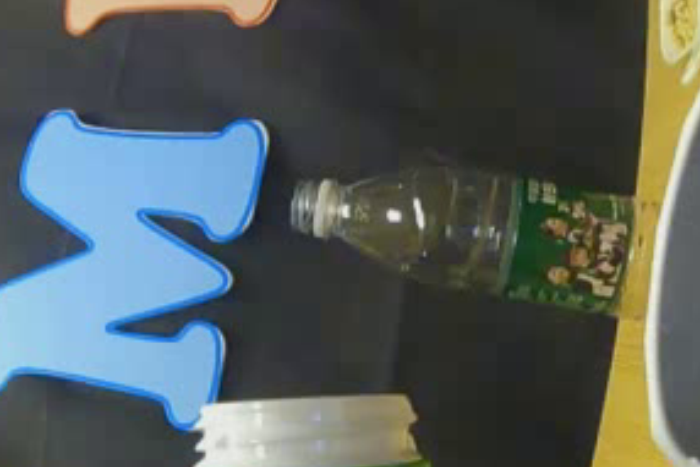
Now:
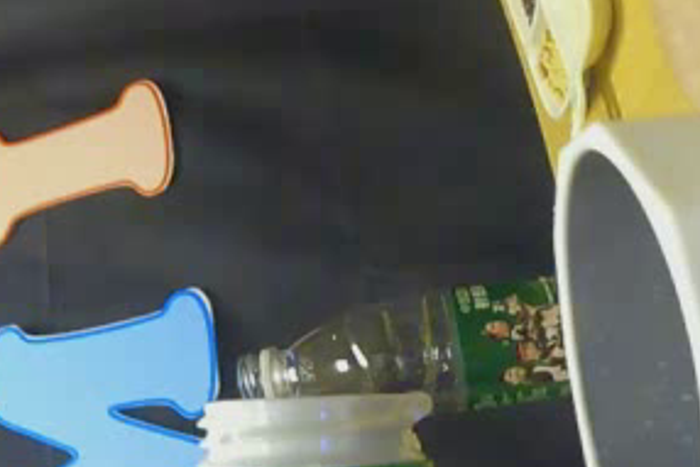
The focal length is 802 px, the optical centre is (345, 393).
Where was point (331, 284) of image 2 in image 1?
[393, 153]
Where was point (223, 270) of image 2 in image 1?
[292, 111]
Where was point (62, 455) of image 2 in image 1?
[78, 244]
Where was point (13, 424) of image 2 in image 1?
[39, 202]
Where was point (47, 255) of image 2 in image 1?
[124, 56]
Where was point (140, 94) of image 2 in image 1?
out of view
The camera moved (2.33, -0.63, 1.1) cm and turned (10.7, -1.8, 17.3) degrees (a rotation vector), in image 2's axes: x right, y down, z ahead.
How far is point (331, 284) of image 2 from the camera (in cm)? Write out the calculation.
In image 1: (393, 153)
Lens distortion: too large to triangulate
Depth by eye ≈ 76.3 cm
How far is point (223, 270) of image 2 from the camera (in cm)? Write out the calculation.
In image 1: (292, 111)
Lens distortion: too large to triangulate
Depth by eye ≈ 78.9 cm
